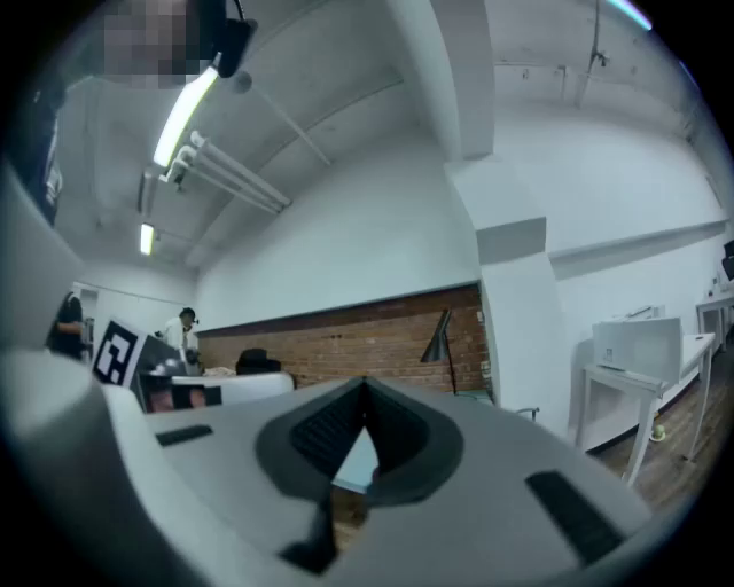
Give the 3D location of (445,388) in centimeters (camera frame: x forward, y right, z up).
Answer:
(94.7, 48.6, -60.4)

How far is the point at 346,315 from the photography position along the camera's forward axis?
1356 mm

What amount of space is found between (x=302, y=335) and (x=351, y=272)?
79.5cm

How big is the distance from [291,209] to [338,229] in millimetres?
872

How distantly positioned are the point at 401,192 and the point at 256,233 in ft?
6.57

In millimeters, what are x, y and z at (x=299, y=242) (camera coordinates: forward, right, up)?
(1576, -670, 490)

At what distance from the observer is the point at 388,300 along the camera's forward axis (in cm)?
122.9

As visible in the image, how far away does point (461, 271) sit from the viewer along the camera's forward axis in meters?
0.93

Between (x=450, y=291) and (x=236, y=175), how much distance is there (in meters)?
2.34

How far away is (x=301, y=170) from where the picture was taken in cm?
170.5

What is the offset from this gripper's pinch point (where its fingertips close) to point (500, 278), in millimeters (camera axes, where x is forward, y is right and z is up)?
(668, 705, 130)

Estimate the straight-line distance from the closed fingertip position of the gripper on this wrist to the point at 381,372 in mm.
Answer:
1165

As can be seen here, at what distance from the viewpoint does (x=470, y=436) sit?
4.3cm

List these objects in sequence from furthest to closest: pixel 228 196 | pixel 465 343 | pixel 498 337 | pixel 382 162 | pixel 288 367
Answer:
pixel 228 196 > pixel 288 367 > pixel 382 162 > pixel 465 343 > pixel 498 337

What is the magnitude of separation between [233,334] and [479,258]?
305.7cm

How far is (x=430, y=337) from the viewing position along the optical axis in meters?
1.06

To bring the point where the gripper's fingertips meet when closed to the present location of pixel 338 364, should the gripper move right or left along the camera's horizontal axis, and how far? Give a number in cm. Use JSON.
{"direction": "left", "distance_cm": 23.0}

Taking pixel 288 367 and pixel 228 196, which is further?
pixel 228 196

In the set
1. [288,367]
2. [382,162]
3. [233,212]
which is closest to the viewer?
[382,162]

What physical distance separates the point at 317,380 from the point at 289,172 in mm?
2285

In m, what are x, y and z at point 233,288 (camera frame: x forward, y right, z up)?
(2.081, -1.928, 0.060)

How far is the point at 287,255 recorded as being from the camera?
1630mm

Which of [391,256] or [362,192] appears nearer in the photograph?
[391,256]

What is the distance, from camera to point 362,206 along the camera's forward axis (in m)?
1.32

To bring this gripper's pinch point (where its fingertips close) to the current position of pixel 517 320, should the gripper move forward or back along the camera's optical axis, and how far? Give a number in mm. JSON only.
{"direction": "forward", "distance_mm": 591}

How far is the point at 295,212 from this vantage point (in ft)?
5.68

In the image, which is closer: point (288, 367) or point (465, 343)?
point (465, 343)
